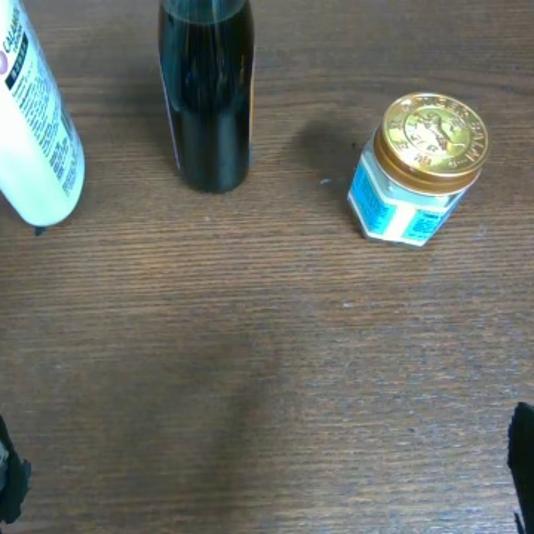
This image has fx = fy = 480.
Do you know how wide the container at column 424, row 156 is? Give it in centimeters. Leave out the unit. 3.8
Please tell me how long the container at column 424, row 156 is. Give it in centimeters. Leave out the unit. 6.1
